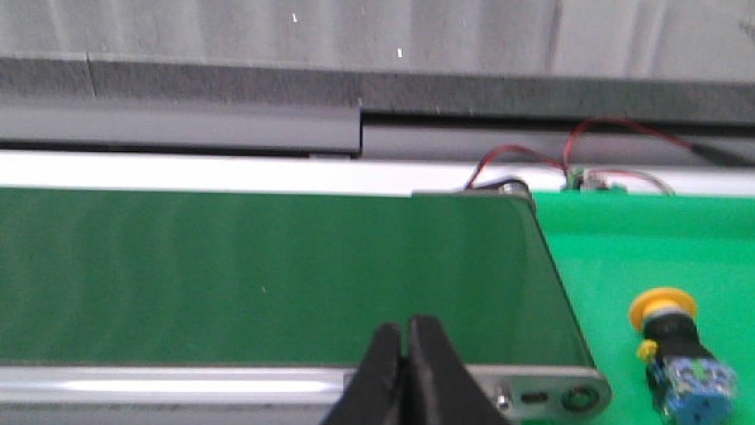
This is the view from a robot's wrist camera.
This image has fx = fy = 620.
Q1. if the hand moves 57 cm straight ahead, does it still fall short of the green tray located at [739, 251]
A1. no

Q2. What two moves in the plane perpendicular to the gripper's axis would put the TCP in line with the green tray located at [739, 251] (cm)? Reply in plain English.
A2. Aligning the claw with the green tray located at [739, 251] in the gripper's frame takes 24.6 cm to the right and 13.1 cm down.

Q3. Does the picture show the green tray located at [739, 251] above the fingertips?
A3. Yes.

